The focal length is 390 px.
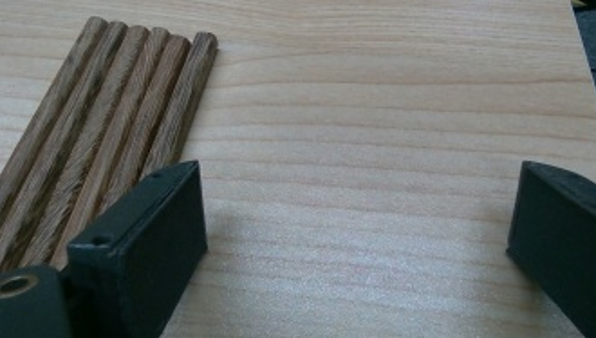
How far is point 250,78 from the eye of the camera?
0.129 meters

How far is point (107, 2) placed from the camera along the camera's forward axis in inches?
5.87

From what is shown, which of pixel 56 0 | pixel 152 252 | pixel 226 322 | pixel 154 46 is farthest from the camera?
pixel 56 0

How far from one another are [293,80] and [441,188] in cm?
5.7

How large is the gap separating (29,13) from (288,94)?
104 mm

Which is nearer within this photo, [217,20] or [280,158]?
[280,158]

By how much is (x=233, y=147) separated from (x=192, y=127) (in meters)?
0.015

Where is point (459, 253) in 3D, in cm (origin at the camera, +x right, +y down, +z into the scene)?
(4.2, 2.2, 9.9)

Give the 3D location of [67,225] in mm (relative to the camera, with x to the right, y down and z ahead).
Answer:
(-57, 14, 102)

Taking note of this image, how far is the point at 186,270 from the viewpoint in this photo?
0.082 metres

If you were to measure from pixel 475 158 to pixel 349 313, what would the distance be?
57mm

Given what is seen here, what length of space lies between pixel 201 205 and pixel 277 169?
0.031m

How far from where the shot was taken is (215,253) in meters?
0.103

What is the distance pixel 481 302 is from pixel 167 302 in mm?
72

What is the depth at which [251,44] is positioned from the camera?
136mm

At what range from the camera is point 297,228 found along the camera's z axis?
0.105 meters

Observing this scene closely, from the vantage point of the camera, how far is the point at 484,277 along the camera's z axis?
9.6 cm

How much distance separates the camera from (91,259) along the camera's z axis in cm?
6.0

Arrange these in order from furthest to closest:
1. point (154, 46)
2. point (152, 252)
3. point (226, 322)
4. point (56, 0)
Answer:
point (56, 0) → point (154, 46) → point (226, 322) → point (152, 252)

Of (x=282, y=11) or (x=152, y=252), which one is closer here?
(x=152, y=252)

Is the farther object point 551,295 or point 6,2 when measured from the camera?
point 6,2

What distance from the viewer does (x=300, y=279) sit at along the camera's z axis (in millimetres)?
99

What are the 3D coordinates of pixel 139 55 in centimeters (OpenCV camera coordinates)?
(-5.1, -3.7, 12.8)
